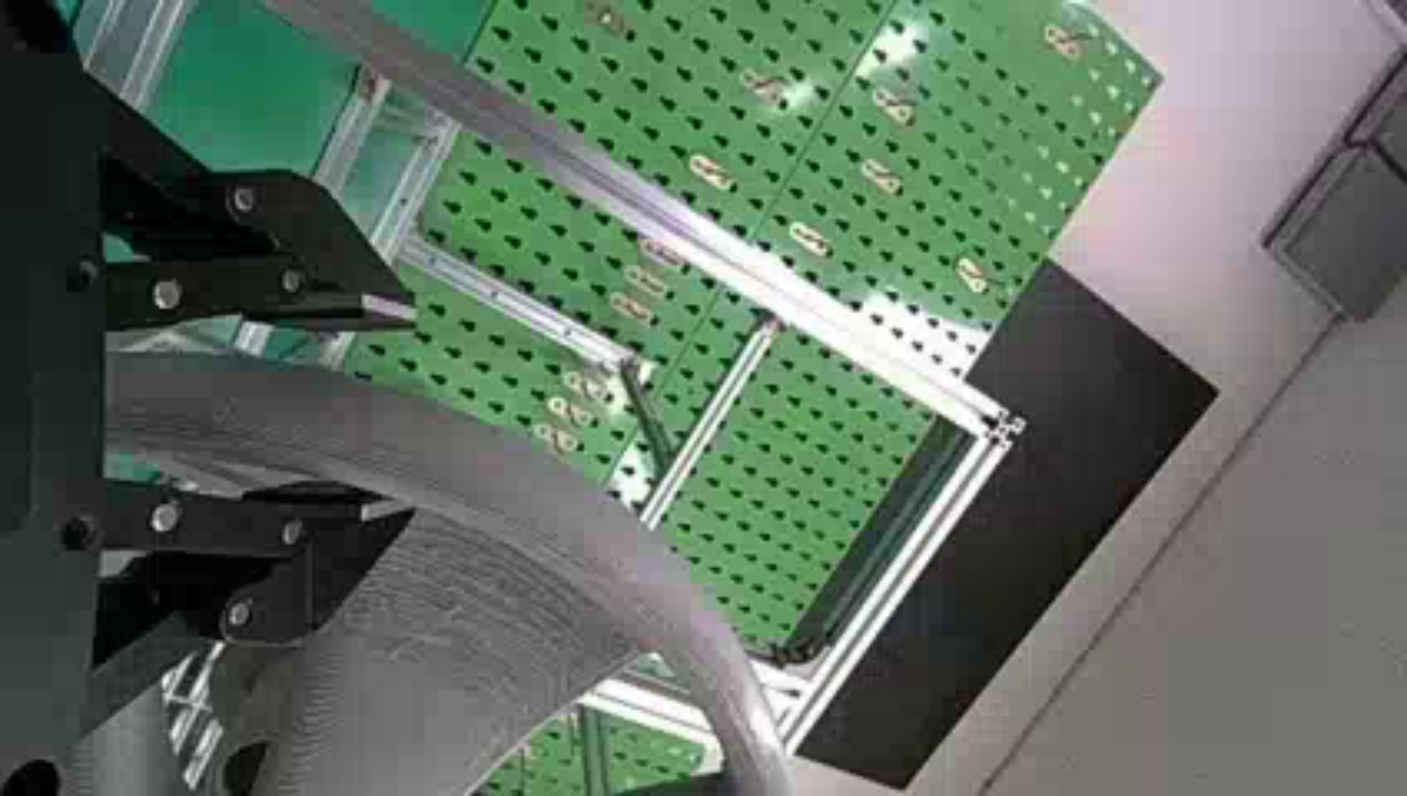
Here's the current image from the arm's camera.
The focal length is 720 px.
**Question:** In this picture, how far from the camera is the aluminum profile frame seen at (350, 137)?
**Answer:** 618 millimeters

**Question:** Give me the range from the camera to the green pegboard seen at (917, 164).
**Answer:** 1206 millimeters

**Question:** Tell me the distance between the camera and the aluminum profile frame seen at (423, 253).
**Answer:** 1047 millimeters

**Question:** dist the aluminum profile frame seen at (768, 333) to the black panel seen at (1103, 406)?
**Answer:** 1117 millimeters

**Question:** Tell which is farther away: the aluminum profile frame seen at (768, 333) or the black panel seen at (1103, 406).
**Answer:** the black panel

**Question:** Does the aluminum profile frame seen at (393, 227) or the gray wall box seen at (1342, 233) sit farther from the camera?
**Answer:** the gray wall box

